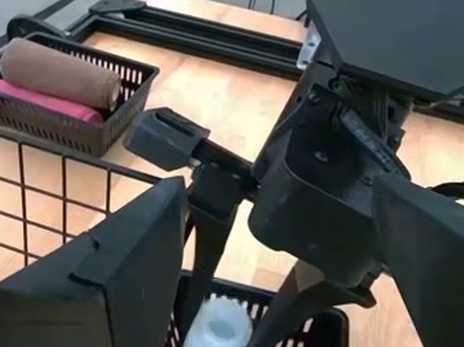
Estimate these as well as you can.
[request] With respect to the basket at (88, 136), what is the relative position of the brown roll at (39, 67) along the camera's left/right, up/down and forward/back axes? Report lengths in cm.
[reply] left 4.6, then up 6.3, then forward 0.1
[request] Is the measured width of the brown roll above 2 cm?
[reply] Yes
